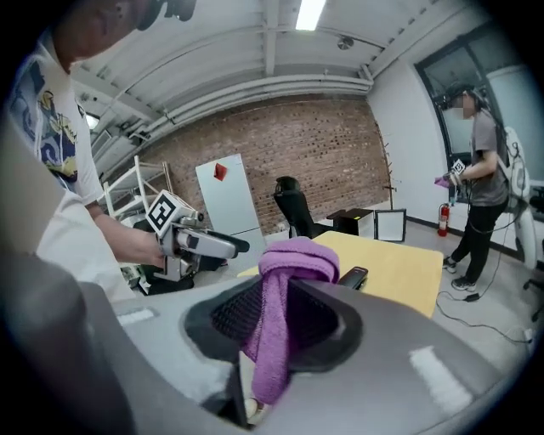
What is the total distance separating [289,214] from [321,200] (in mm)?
954

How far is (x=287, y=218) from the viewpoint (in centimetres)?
139.8

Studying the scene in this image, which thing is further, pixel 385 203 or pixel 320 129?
pixel 385 203

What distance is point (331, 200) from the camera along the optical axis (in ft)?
6.565

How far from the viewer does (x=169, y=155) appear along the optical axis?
1.678m

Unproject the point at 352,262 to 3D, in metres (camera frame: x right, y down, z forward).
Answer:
(0.298, 0.182, 0.435)

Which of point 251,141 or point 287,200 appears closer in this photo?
point 287,200

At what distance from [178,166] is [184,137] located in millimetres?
504

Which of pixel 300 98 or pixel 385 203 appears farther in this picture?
pixel 385 203

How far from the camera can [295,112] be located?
169.6 centimetres

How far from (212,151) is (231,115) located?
0.642 meters

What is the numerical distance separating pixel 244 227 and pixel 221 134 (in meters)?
1.496

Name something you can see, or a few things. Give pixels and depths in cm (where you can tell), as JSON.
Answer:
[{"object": "cloth", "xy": [284, 272], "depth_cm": 10.1}, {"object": "handset", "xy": [352, 277]}]

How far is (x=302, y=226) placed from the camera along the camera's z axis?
47.81 inches

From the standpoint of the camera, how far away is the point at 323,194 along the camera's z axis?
1978mm

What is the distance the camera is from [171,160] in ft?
5.574

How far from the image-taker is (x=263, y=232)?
2.041 metres

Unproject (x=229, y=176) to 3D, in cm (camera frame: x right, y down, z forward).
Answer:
(-47.7, -41.2, 126.3)
